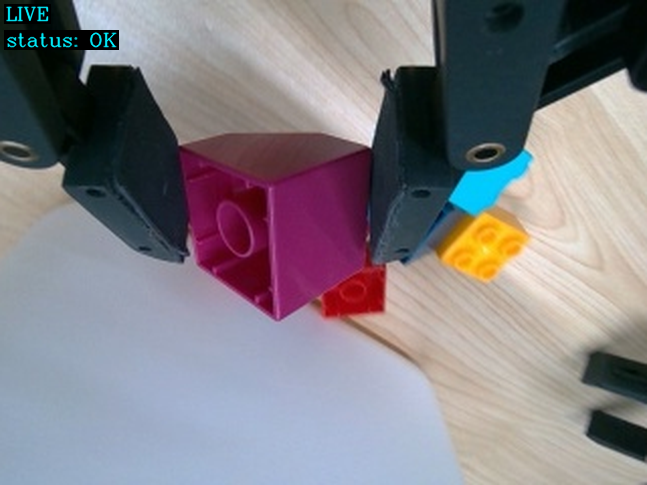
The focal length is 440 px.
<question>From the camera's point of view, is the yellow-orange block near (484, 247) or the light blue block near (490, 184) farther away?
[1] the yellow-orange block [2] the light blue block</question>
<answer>[1]</answer>
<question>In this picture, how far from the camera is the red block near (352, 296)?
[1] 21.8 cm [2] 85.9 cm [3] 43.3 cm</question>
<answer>[1]</answer>
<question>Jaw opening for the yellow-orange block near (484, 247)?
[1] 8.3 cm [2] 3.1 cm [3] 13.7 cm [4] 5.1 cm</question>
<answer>[2]</answer>
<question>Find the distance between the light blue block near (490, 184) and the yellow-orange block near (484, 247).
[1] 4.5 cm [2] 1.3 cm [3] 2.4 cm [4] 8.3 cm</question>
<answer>[1]</answer>
